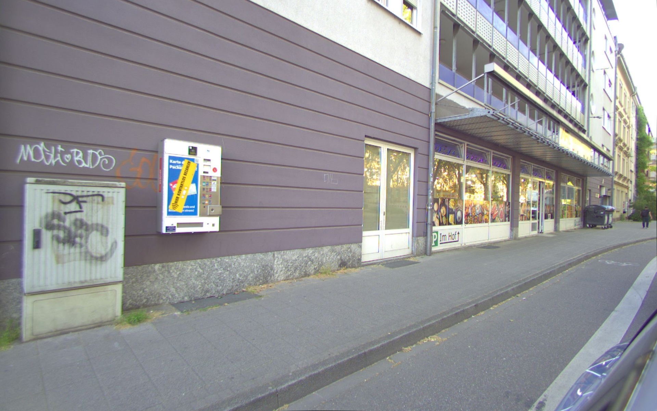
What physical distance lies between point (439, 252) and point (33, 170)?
7.86m

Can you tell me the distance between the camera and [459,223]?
9.59 meters

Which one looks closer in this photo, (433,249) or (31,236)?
(31,236)

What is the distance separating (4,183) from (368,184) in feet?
17.6

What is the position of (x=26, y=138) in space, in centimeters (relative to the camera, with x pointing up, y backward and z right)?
(57, -318, -279)

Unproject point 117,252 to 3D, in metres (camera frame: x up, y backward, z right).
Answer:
(-0.49, -3.42, -2.08)

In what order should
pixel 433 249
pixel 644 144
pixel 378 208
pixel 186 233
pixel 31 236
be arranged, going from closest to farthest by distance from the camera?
pixel 31 236
pixel 186 233
pixel 378 208
pixel 433 249
pixel 644 144

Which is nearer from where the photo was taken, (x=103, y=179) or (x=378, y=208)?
(x=103, y=179)

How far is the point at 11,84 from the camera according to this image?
10.1 feet

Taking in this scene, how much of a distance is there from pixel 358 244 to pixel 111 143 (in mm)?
4289

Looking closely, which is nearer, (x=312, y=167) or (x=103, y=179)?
(x=103, y=179)

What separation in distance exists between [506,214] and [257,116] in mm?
10502

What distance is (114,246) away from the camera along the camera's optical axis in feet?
11.2

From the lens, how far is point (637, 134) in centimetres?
4162

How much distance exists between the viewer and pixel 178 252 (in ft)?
13.7

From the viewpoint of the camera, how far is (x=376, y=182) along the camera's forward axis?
23.2 ft

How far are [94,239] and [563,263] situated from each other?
9.25m

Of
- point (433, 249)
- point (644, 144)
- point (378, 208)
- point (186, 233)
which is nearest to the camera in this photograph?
point (186, 233)

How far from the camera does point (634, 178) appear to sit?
39.6 metres

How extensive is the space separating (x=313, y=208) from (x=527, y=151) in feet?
35.6

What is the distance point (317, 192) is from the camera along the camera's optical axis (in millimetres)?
5703

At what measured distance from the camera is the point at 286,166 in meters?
5.29

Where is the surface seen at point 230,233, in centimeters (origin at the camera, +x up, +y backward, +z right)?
(-42, -463, -127)
